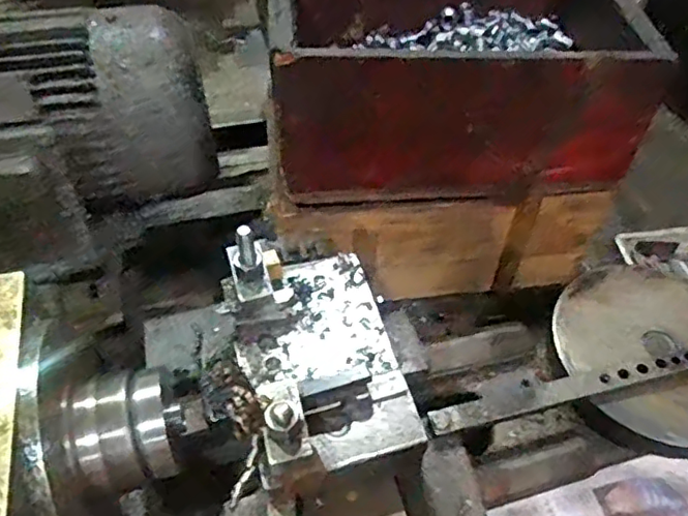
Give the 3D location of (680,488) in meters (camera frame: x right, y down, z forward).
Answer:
(0.315, 0.216, 0.549)

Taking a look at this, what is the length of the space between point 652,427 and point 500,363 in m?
0.138

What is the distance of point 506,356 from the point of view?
557 millimetres

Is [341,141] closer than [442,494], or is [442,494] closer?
[442,494]

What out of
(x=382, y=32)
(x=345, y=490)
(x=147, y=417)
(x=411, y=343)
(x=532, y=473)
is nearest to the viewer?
(x=147, y=417)

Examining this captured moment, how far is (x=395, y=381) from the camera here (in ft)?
1.450

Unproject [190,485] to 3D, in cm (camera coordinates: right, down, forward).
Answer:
(-12.2, 18.3, 50.2)

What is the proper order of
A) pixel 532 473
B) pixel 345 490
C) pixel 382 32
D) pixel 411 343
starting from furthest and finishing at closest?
pixel 382 32
pixel 411 343
pixel 532 473
pixel 345 490

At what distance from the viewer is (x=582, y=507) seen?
53.3 centimetres

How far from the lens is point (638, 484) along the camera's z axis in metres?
0.546

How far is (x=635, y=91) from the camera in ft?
1.756

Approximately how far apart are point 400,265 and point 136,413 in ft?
1.265

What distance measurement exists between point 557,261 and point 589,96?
0.229m

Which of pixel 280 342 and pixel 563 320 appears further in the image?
pixel 563 320

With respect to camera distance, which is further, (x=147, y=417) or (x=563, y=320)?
(x=563, y=320)

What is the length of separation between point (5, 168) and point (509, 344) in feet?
1.474

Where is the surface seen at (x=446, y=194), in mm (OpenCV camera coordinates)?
(104, -64, 619)

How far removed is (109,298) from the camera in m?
0.633

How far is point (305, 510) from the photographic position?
421mm

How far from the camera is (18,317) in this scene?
14.14 inches

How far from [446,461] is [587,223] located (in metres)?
0.365

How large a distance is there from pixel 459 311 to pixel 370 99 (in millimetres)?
305

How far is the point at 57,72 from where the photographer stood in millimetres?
570
